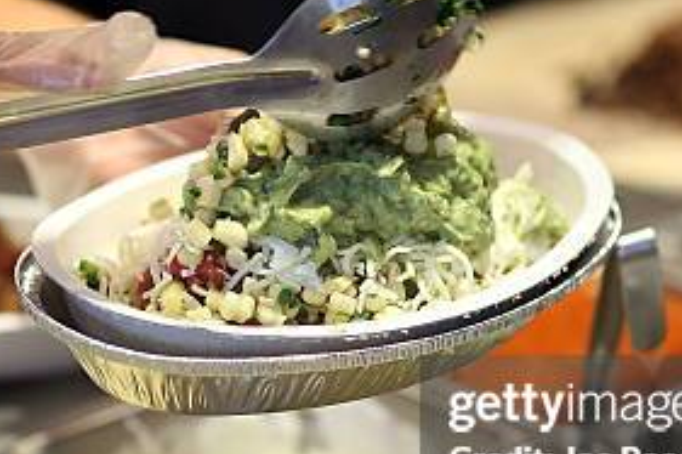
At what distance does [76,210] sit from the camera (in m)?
1.78

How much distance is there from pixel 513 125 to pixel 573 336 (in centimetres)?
45

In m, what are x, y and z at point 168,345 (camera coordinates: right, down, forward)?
(-0.13, 0.09, 1.60)

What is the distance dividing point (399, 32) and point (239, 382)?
0.29 metres

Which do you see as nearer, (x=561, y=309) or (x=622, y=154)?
(x=561, y=309)

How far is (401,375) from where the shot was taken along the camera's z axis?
5.35ft

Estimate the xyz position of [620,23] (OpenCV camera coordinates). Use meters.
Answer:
(0.46, -0.34, 3.57)

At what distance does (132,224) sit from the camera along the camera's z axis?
5.93 feet

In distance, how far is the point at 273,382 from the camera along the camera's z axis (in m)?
1.60

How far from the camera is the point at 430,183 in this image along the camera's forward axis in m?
1.67

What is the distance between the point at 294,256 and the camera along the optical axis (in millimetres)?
1616

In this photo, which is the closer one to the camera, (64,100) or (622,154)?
(64,100)

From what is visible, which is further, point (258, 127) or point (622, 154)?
point (622, 154)

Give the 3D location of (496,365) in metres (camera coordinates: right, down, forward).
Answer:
(0.14, 0.12, 1.89)

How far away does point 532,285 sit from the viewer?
1.65 metres

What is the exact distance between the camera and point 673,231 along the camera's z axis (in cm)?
263

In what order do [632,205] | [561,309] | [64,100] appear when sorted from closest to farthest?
[64,100] → [561,309] → [632,205]

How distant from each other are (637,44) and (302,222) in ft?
6.11

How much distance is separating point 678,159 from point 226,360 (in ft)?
4.82

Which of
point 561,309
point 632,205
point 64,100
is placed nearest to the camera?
point 64,100

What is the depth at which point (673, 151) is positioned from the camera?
296 cm

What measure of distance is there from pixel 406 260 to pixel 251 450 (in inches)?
19.9
